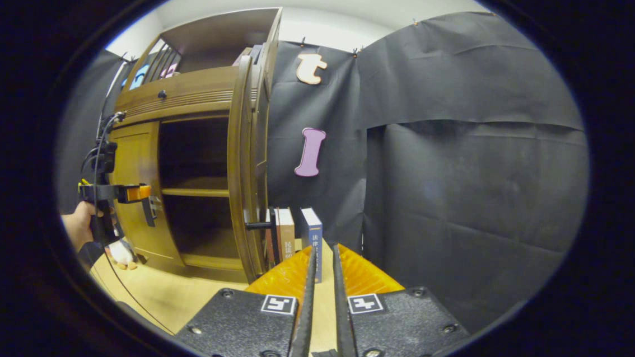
What depth would a depth sensor at the camera report for the point at (302, 171)?
1) 2.053 m
2) 1.121 m
2
camera-to-point at (384, 89) minus camera-to-point at (215, 157)?
1) 0.144 m
2) 0.037 m
3) 0.073 m
1
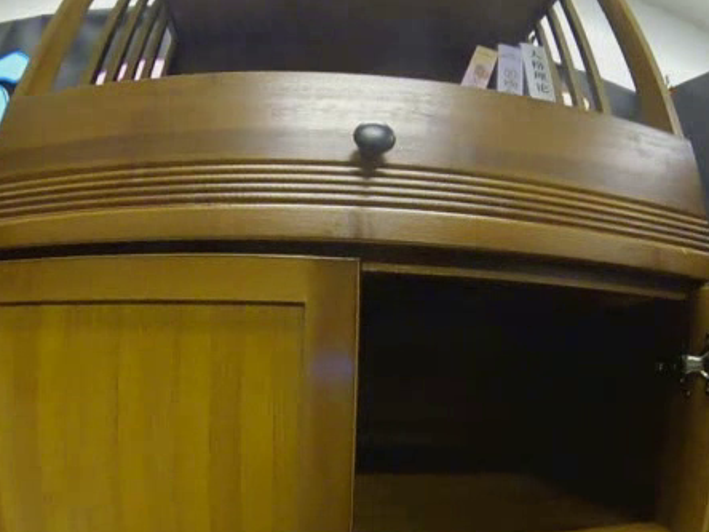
What depth would a depth sensor at the camera report for the point at (385, 103)?
1) 0.100 m
2) 0.191 m
3) 0.364 m
3
camera-to-point at (639, 416) minus camera-to-point at (285, 449)?
1) 0.090 m
2) 0.053 m
3) 0.153 m
1
